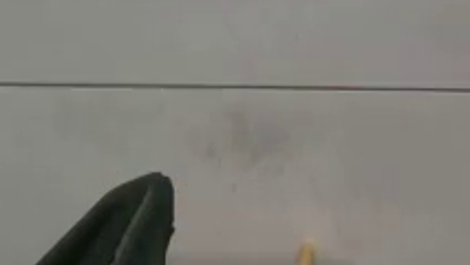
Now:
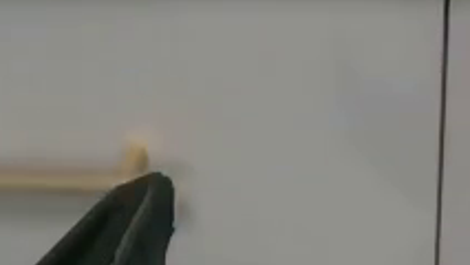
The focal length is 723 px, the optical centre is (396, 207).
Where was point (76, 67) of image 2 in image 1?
out of view
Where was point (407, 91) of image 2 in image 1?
out of view
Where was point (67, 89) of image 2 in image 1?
out of view
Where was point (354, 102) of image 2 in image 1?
out of view
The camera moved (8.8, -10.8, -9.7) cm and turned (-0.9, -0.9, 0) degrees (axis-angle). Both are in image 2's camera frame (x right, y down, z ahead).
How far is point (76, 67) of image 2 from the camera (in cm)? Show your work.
Match in image 1: out of view, so can't triangulate
Depth ≈ 34.9 cm
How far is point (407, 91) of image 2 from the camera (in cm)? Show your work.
Match in image 1: out of view, so can't triangulate
Depth ≈ 36.0 cm
